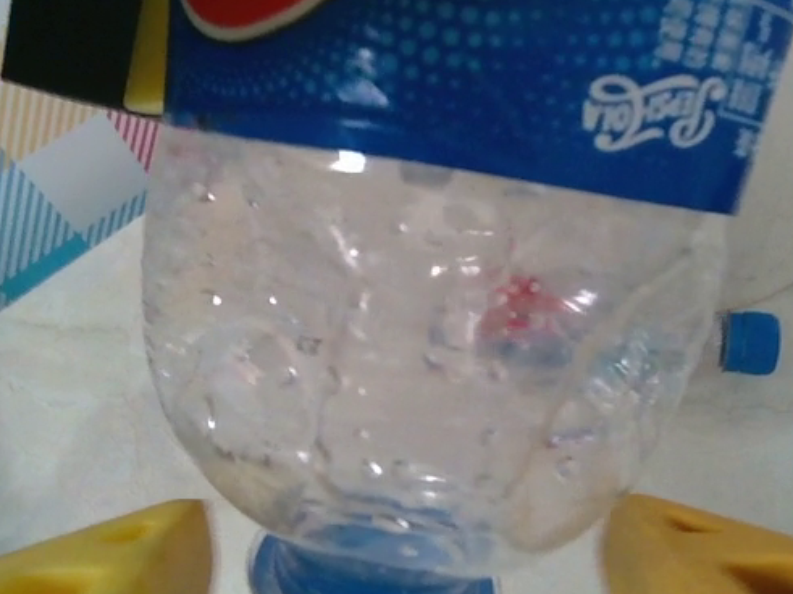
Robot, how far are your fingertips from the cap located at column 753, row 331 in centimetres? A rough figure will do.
26 centimeters

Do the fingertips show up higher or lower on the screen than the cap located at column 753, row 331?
lower

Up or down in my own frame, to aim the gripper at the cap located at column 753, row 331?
down

